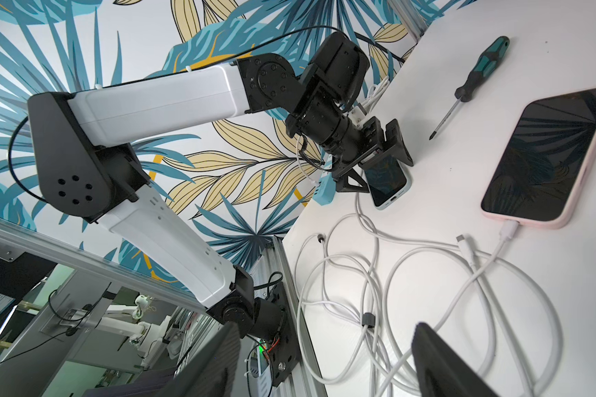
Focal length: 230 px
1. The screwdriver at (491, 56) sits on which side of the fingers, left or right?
Right!
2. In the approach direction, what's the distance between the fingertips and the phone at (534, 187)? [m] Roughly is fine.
Estimated 0.16 metres.
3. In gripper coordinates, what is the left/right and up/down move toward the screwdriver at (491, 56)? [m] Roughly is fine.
It's 0.25 metres to the right and 0.12 metres up in the gripper's frame.
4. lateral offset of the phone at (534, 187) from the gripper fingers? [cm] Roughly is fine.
I'd say 21 centimetres to the right.
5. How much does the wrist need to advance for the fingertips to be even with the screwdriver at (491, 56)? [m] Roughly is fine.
0.35 metres.
